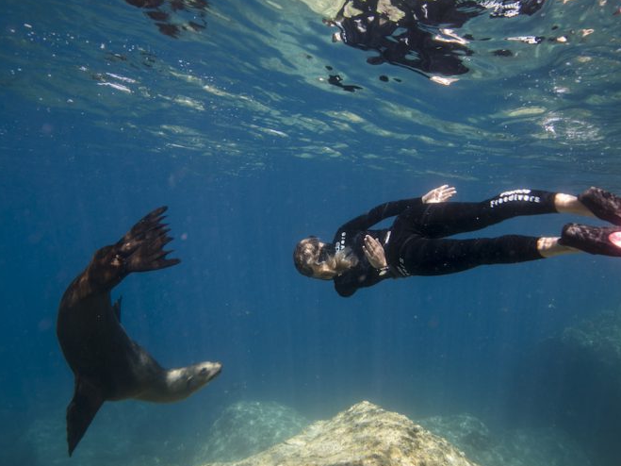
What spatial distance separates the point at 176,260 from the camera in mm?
3829

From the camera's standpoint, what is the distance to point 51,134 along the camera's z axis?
3061cm

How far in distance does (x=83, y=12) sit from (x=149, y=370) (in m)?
12.1

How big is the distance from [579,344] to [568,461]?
258 inches

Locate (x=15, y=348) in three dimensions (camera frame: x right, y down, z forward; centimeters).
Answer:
(-5350, 2083, 7567)

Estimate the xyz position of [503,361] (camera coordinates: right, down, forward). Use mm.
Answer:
(24705, 16268, 50965)

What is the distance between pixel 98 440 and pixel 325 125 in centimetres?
2163

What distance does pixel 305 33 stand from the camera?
1238cm

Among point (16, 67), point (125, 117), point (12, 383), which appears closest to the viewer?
point (16, 67)

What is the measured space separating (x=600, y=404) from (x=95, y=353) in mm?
21762

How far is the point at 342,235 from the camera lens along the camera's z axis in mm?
5921

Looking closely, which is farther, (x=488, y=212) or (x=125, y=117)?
(x=125, y=117)

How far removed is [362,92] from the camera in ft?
54.5

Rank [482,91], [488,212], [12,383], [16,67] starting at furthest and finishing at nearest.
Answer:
[12,383]
[16,67]
[482,91]
[488,212]

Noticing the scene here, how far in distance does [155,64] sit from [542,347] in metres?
25.9

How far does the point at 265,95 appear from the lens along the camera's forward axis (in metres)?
18.8

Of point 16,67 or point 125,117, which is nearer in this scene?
point 16,67

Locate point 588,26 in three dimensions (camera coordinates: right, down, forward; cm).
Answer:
(693, -513, 963)

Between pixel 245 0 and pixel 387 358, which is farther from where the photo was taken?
pixel 387 358

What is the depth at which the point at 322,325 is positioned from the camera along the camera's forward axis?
80.5m

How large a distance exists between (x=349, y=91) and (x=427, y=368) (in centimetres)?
3671

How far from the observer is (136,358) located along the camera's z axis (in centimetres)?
592

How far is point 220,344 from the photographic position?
65.1 m
